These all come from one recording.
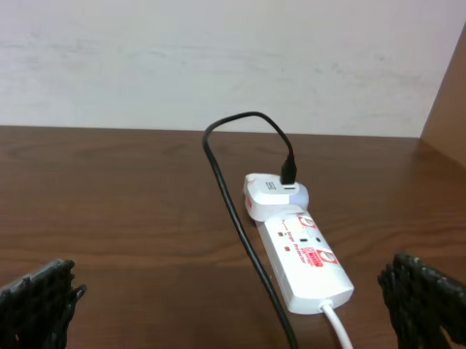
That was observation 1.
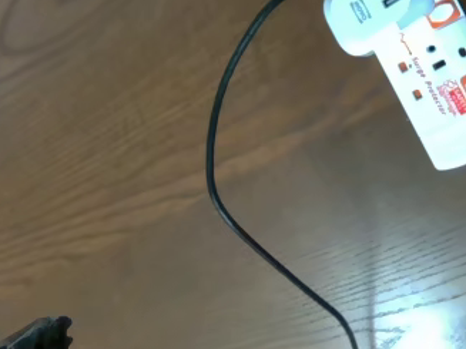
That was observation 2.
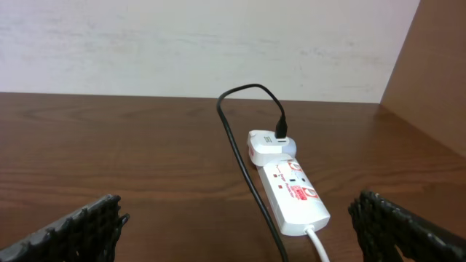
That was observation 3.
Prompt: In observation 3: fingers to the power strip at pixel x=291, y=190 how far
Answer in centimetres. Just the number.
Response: 23.7

